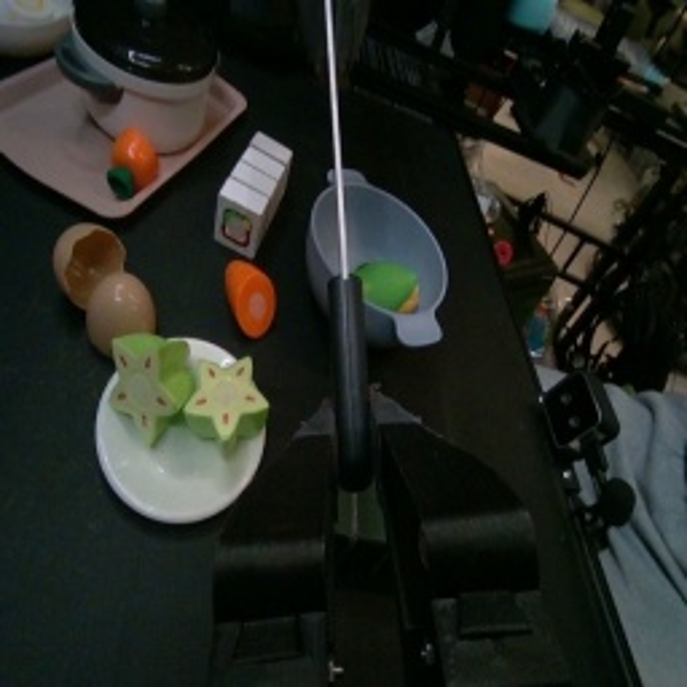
**How far away does point column 304, row 470 sit from the point where this was shot?**
9.4 cm

**How far away does point column 548, row 650 sit from the point where this was shot?**
6.5 cm

**Compute the norm of the vector from point column 487, row 538 to point column 484, row 516.**
0.3 cm

**the camera and point column 285, row 653 less than 3 cm apart? Return a boolean.**
false

**What depth would a depth sensor at the camera report for point column 484, row 516?**
7.3 cm

**camera to point column 449, row 484 distance pls**
8.3 cm

**what is distance of point column 460, row 575 to the camera**
7.1 cm

**Range to point column 487, row 538?**
7.2 cm

